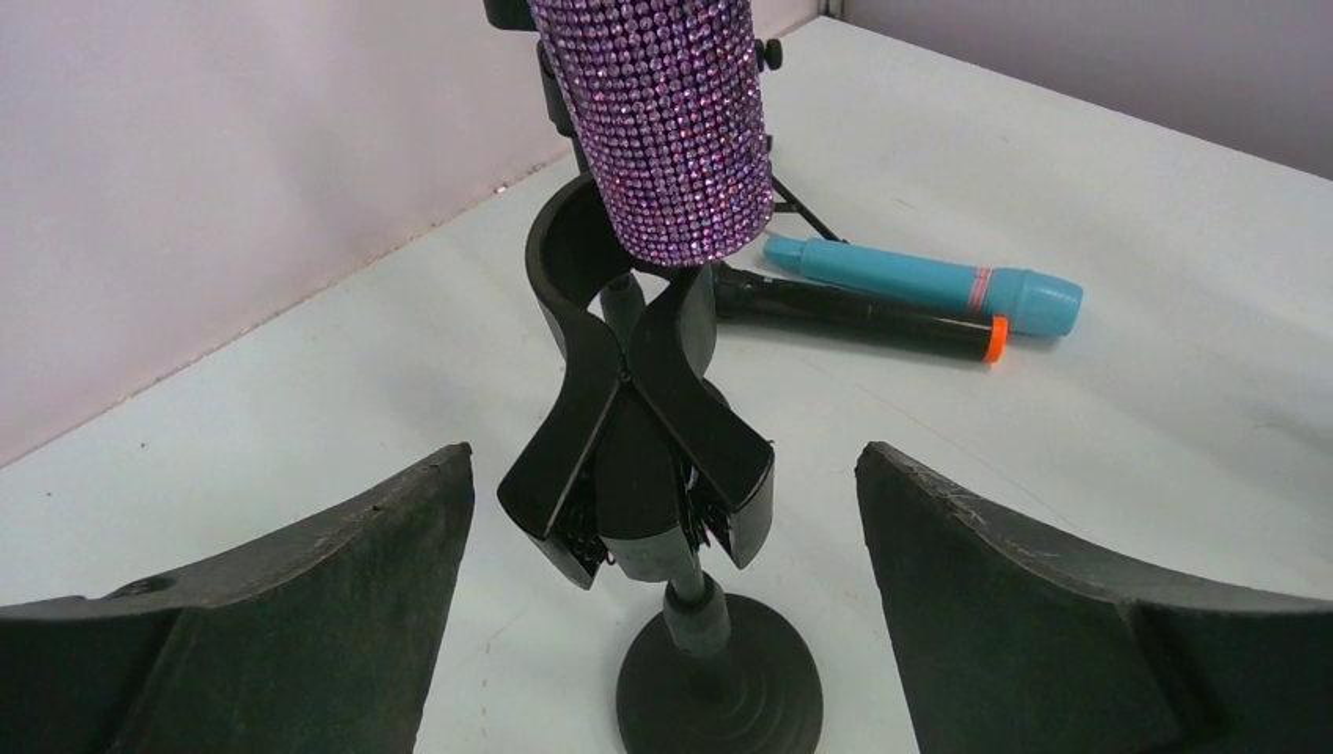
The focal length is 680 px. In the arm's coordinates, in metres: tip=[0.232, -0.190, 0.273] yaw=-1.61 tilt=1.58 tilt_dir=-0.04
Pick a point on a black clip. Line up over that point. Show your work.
Black clip: pixel (640, 470)
Where the gripper would land: (664, 464)
Error right in the image: about -0.003 m
Error up in the image: about -0.010 m
Image right, in the arm's axes = (cos(yaw), sin(yaw)) = (cos(-1.61), sin(-1.61)) = (-0.039, -0.999)
Image up, in the arm's axes = (-sin(yaw), cos(yaw)) = (0.999, -0.039)
Move = error right * image right + error up * image up = -0.003 * (-0.039, -0.999) + (-0.010) * (0.999, -0.039) = (-0.010, 0.003) m
Goal = tip + move = (0.232, -0.190) + (-0.010, 0.003) = (0.222, -0.187) m
Length of the move = sqrt((-0.010)^2 + 0.003^2) = 0.010 m
Lined up to begin with (within 0.02 m)? 0.010 < 0.02, so yes
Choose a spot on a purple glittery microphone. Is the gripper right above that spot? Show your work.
Purple glittery microphone: pixel (654, 63)
Where the gripper would land: (664, 464)
Error right in the image: about 0.009 m
Error up in the image: about 0.027 m
Image right, in the arm's axes = (cos(yaw), sin(yaw)) = (cos(-1.61), sin(-1.61)) = (-0.039, -0.999)
Image up, in the arm's axes = (-sin(yaw), cos(yaw)) = (0.999, -0.039)
Move = error right * image right + error up * image up = 0.009 * (-0.039, -0.999) + 0.027 * (0.999, -0.039) = (0.027, -0.010) m
Goal = tip + move = (0.232, -0.190) + (0.027, -0.010) = (0.259, -0.200) m
Length of the move = sqrt(0.027^2 + (-0.010)^2) = 0.029 m
Lined up (within 0.02 m)? 0.029 >= 0.02, so no
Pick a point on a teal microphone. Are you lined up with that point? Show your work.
Teal microphone: pixel (1030, 297)
Where the gripper would land: (664, 464)
Error right in the image: about 0.224 m
Error up in the image: about 0.264 m
Image right, in the arm's axes = (cos(yaw), sin(yaw)) = (cos(-1.61), sin(-1.61)) = (-0.039, -0.999)
Image up, in the arm's axes = (-sin(yaw), cos(yaw)) = (0.999, -0.039)
Move = error right * image right + error up * image up = 0.224 * (-0.039, -0.999) + 0.264 * (0.999, -0.039) = (0.255, -0.234) m
Goal = tip + move = (0.232, -0.190) + (0.255, -0.234) = (0.487, -0.424) m
Length of the move = sqrt(0.255^2 + (-0.234)^2) = 0.346 m
Lined up (within 0.02 m)? 0.346 >= 0.02, so no
